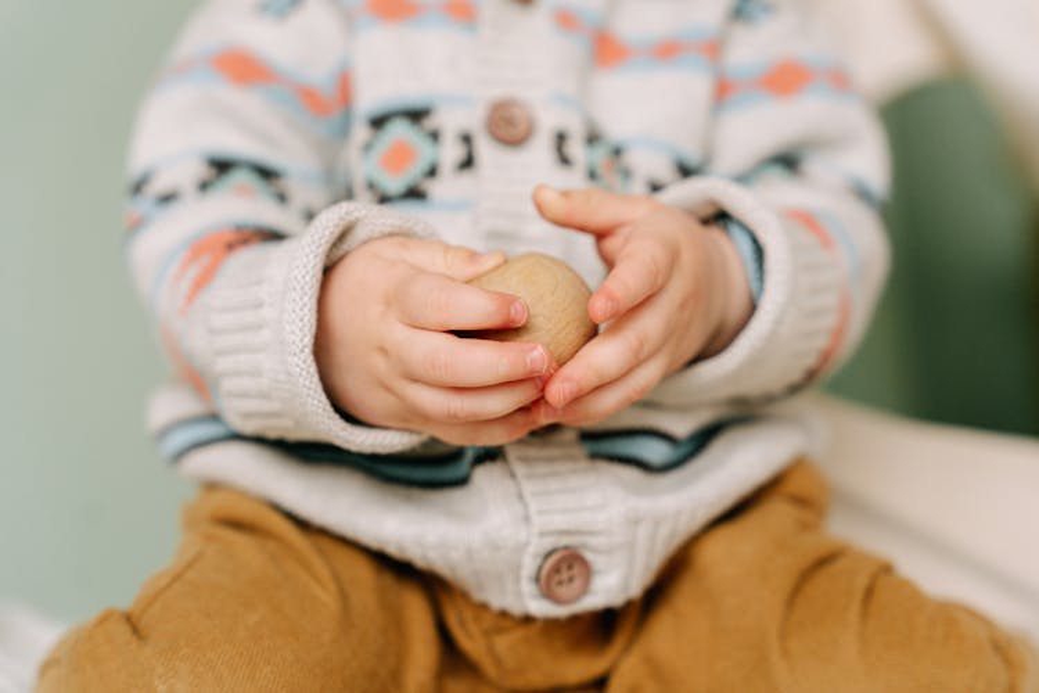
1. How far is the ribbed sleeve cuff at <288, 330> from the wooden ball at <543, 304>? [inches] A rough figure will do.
4
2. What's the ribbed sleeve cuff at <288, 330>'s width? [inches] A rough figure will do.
3
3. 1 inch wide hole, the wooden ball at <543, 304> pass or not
no
